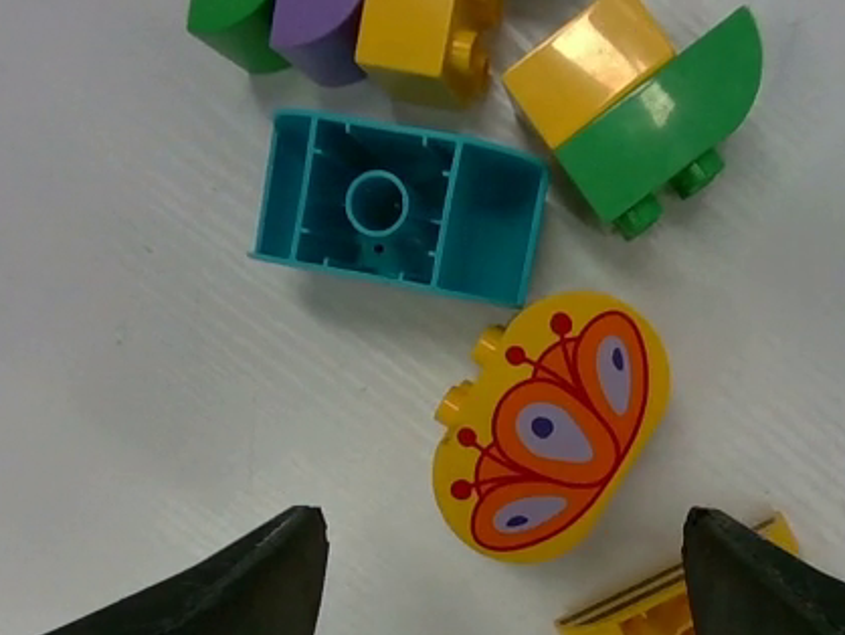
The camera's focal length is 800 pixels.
> Where the small green brick @ (653, 142) is the reference, is the plain yellow lego @ (433, 3) right or left of it in the photo?
left
> Picture-wise, does getting the small green brick @ (653, 142) to the plain yellow lego @ (433, 3) require moving it down or up?
up
